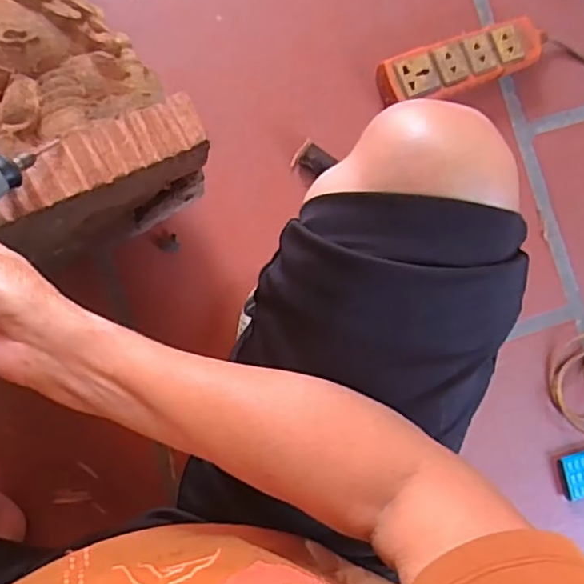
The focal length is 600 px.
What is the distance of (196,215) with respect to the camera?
2.189 feet

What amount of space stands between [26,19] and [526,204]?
1.899 ft

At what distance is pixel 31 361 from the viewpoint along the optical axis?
33.5 cm

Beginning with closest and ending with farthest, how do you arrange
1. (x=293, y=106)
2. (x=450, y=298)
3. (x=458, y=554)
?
(x=458, y=554) < (x=450, y=298) < (x=293, y=106)

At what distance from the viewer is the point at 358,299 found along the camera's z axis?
0.32m

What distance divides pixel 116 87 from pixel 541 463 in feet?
2.05

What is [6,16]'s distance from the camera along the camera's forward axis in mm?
446

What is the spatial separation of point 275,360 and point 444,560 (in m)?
0.15

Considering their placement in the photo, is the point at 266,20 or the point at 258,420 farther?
the point at 266,20

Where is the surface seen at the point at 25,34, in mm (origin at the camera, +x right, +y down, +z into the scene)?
(-203, -196, 452)

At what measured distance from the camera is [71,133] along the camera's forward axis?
1.426 feet

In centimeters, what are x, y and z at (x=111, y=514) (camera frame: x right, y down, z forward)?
(-18.9, 23.4, 62.5)

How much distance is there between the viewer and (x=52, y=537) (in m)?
0.62

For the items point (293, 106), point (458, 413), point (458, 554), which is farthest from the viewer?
point (293, 106)

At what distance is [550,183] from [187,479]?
584 mm

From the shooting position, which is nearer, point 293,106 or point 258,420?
point 258,420

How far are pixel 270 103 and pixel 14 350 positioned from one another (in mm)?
460

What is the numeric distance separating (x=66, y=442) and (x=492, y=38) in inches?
25.98

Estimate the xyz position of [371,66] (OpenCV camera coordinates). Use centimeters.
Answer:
(9.4, -26.5, 70.0)

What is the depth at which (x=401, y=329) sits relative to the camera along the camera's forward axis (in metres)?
0.33

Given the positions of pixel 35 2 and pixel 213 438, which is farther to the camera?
pixel 35 2

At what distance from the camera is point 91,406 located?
1.117 feet

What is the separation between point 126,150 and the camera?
43.7 cm
